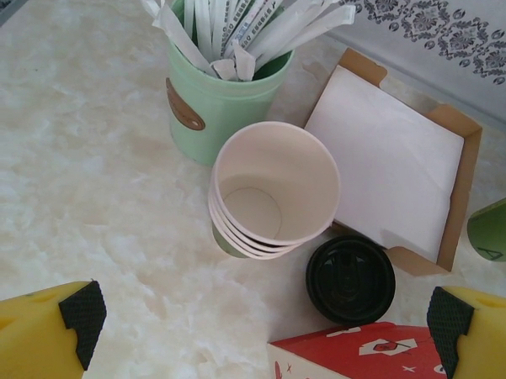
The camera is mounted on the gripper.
Q1. Cropping slivers off the image's upper edge, which object is lost sooner, the black lid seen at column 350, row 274 or the pale green cup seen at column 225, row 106?
(a) the black lid
(b) the pale green cup
A1. b

Q2. Should a centred tool travel away from or towards the right side of the frame to grab the black lid?
(a) away from
(b) towards
A2. b

Q3. In a left-to-right scan of the image, is the shallow cardboard box seen at column 446, row 116 met after or before the midpoint?
(a) after
(b) before
A3. a

Q4. Moving the black lid which way, right or left, would make it more off-centre in the picture?
(a) left
(b) right
A4. b

Q5. If the picture loses rows of pixels from its top, does the black lid outlast the pale green cup?
(a) yes
(b) no
A5. a

Q6. Dragging the shallow cardboard box seen at column 446, row 116 to the right in the image: away from the centre or toward the centre?
(a) toward the centre
(b) away from the centre
A6. b

